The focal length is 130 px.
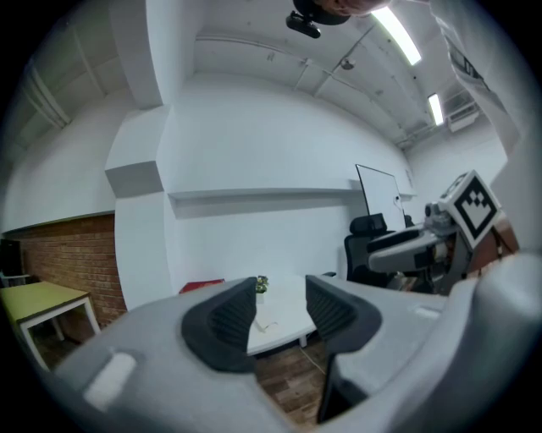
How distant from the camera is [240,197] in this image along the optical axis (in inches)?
37.74

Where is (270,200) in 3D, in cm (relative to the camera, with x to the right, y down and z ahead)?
(-3.5, -12.6, 104.2)

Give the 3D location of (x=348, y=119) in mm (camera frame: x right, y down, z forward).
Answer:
(1188, -1550, 1602)

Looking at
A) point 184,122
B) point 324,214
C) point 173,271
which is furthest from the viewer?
point 324,214

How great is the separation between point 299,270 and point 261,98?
1.741 m

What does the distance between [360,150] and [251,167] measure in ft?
5.331

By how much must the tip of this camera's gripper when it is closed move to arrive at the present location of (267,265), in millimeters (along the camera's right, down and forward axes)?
(-67, 334, 837)

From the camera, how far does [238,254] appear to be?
34.93 inches

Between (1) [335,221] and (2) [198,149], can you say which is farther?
(1) [335,221]

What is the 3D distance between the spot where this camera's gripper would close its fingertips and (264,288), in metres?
0.621

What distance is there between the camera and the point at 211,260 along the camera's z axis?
2.678 feet

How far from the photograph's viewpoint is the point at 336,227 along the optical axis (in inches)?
48.96

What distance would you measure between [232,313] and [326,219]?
126.9 centimetres

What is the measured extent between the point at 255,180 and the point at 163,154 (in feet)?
2.032

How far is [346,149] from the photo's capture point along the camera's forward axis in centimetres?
136.3

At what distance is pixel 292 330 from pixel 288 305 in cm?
17.8

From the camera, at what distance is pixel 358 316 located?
0.041m

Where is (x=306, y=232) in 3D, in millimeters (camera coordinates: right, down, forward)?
(287, 151, 1112)

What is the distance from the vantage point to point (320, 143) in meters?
1.200

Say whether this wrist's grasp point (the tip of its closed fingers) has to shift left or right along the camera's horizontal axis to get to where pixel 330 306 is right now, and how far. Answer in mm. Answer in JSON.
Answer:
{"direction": "right", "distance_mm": 24}

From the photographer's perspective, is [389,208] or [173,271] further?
[389,208]

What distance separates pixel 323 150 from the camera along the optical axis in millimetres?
1190

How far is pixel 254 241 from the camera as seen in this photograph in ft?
3.096

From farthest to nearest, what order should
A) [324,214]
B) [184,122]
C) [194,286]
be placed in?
[324,214] > [184,122] > [194,286]

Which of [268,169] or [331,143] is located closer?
[268,169]

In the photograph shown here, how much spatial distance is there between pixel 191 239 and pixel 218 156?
61.1 centimetres

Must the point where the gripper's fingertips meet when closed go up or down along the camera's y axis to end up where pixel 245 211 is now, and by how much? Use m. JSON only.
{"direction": "up", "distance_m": 0.079}
